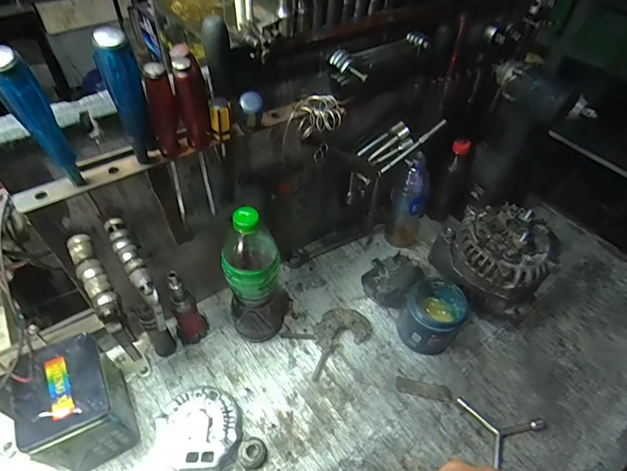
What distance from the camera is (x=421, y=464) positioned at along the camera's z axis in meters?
0.549

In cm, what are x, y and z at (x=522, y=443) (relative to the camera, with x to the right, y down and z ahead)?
(30.6, 30.4, 57.3)

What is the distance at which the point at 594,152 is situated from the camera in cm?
150.7

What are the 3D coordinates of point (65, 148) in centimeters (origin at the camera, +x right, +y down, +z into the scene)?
(-22.1, -7.7, 34.9)

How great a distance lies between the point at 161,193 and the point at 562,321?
0.715 metres

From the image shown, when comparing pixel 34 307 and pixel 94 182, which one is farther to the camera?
pixel 34 307

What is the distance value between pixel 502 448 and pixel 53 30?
2.862 metres

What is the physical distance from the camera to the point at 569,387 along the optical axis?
0.635 metres

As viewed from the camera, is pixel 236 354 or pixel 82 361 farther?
pixel 236 354

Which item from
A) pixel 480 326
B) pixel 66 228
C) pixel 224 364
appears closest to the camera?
pixel 66 228

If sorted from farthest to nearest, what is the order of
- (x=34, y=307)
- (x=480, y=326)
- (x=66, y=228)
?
1. (x=34, y=307)
2. (x=480, y=326)
3. (x=66, y=228)

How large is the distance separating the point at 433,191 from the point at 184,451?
0.667 metres

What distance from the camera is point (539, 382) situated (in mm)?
641

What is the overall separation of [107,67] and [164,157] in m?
0.118

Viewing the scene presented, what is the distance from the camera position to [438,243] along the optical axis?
676 mm

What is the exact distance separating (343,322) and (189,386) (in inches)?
10.40

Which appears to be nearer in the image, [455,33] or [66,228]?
[66,228]

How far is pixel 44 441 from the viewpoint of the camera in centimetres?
43.1

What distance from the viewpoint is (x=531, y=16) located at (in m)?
0.715

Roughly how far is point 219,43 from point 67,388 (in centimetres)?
43.4

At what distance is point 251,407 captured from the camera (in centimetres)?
59.2

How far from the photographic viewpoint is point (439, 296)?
0.685 meters

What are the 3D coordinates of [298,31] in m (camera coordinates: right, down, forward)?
(-0.018, -0.239, 0.459)
